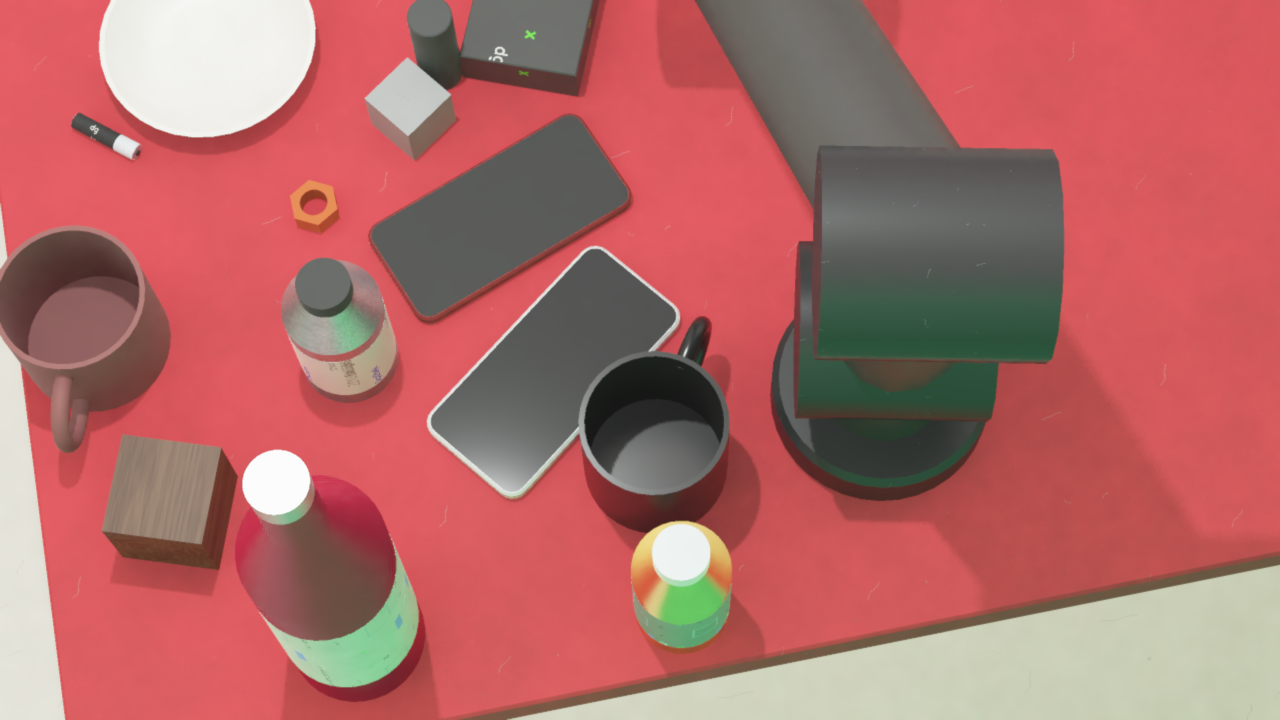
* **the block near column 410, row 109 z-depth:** 4.9 feet.
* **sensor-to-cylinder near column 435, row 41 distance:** 4.9 feet.
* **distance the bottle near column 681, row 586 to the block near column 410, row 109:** 1.2 feet.
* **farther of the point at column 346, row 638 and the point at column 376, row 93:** The point at column 376, row 93.
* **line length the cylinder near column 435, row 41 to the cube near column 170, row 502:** 1.0 feet.
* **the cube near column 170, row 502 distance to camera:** 4.6 feet.
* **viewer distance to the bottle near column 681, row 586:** 4.4 feet.
